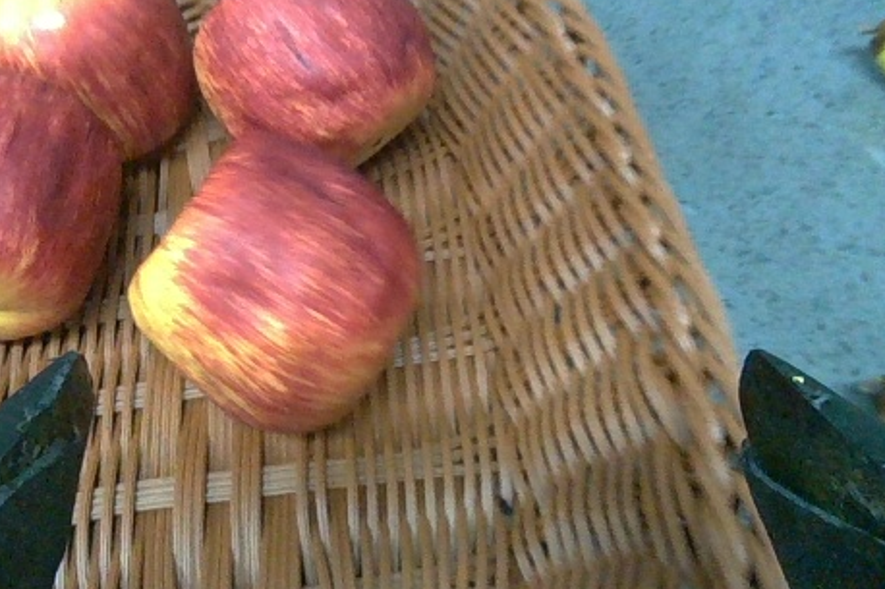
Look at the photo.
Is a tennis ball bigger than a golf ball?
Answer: Yes, a tennis ball is bigger than a golf ball.
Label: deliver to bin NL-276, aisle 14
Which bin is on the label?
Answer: NL-276
By how much, and which way, is the apples at (x=283, y=280) off to the side of the gripper (inches)? Tell me briefly.
Answer: About 0.8 inches to the left.
I need the approach-axis distance from the fingertips to the apples at (x=283, y=280). Report lengths in inches. Tell me briefly.
Answer: Close to 2.5 inches.
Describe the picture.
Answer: Several red and yellow apples sit in a woven wicker basket on a blue-grey surface, with dark gripper fingers at either side.
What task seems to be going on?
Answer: Picking up or placing apples
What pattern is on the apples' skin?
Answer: It has red and yellow streaks.
